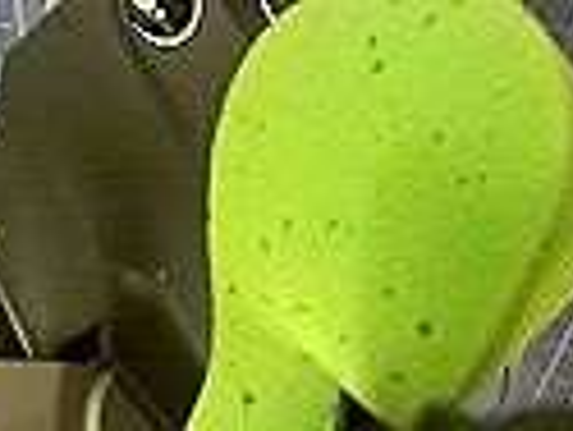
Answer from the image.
(1) Now determine: the surface at (93, 153) or the surface at (6, 116), which is farther from the camera?
Solution: surface at (6, 116)
(2) need distance the surface at (167, 304) to the surface at (148, 89)
Use centimetres. A rough figure will do. Leave out the unit.
Solution: 17
(3) In this picture, how far from the camera is the surface at (89, 167) in centimetres? A rough figure will do. Leave out the unit.
Solution: 32
(4) Give the depth of the surface at (167, 304) relative to the camera. Use centimetres. A rough figure will do. Leave out the unit.
Solution: 33
(5) Compute the depth of the surface at (171, 80) in camera coordinates. Use centimetres. A rough figure will do. Leave out the unit.
Solution: 28
